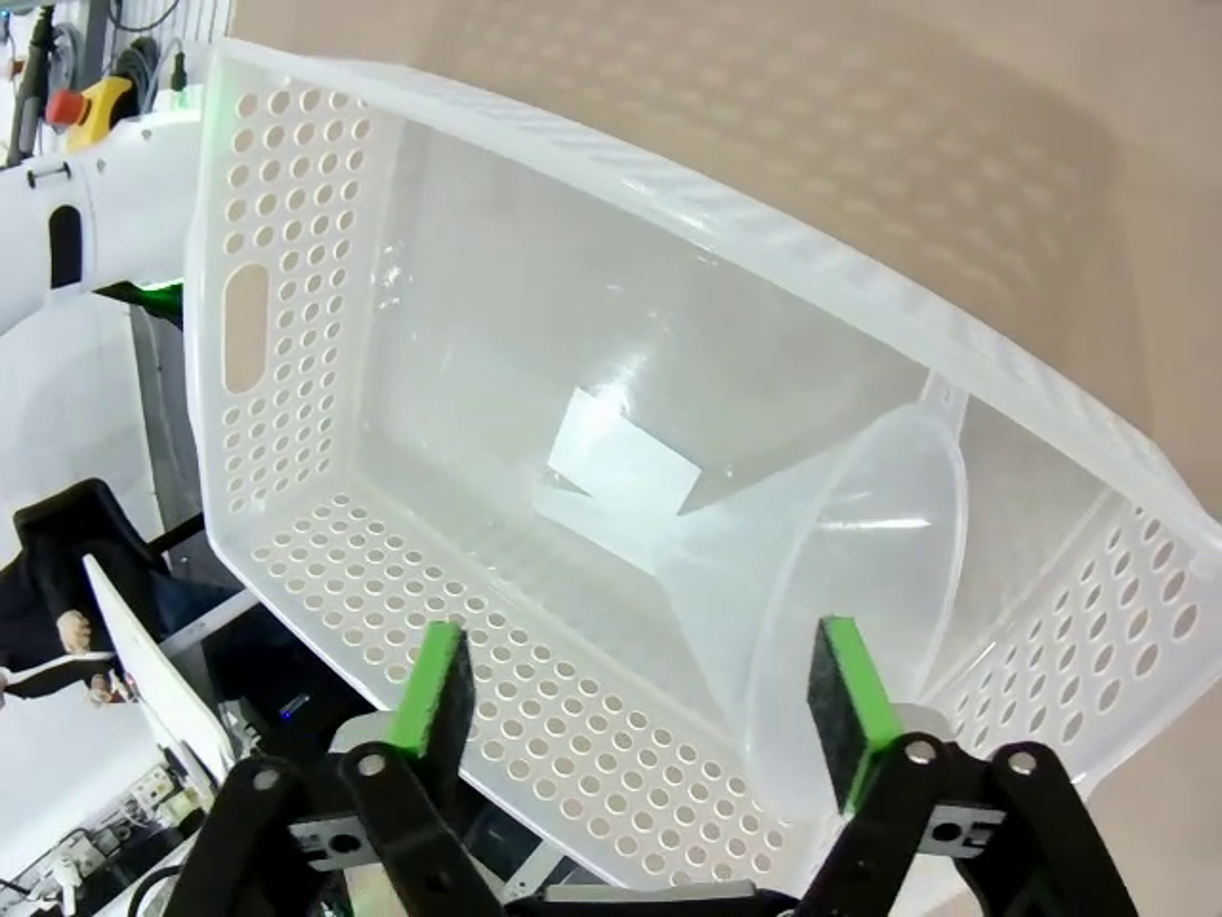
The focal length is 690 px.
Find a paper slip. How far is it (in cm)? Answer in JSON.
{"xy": [621, 467], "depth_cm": 23.3}
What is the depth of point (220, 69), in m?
0.153
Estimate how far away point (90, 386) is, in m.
2.088
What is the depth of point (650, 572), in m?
0.244
